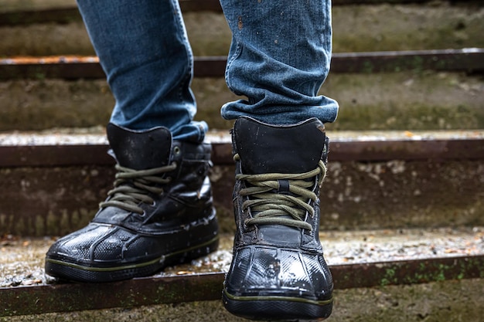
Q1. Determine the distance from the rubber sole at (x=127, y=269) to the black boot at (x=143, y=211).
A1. About 7.8 cm.

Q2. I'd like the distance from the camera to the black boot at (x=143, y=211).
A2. It's 91.2 cm away.

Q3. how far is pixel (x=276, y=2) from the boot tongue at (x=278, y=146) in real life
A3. Estimated: 15.8 cm.

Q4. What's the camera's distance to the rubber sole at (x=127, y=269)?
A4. Around 87.2 cm.

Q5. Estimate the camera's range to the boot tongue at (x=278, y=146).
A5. Looks like 81.7 cm.

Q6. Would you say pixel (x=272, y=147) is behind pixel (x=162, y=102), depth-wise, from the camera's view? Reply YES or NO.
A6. NO

